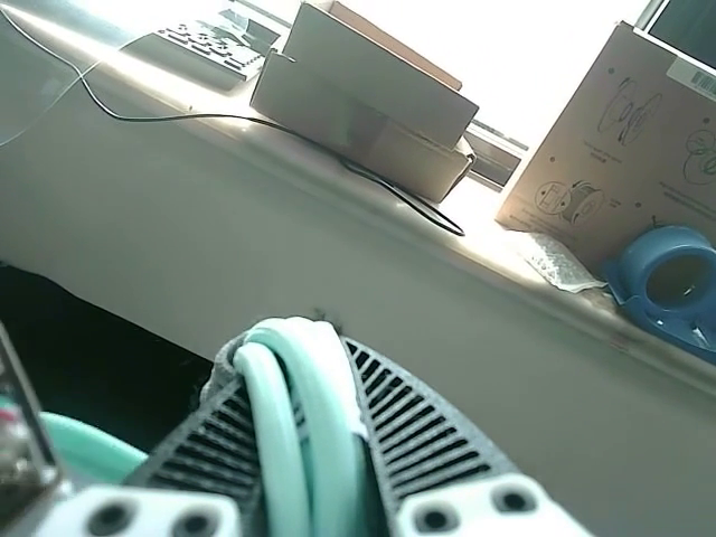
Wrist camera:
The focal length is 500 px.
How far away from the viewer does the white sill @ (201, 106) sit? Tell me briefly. About 41.1 centimetres from the camera.
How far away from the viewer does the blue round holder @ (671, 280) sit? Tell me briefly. About 46.9 centimetres from the camera.
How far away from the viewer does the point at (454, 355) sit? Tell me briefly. About 48.6 centimetres from the camera.
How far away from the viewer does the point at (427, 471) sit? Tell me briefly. About 8.9 centimetres from the camera.
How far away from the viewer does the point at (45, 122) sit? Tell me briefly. About 42.9 centimetres from the camera.
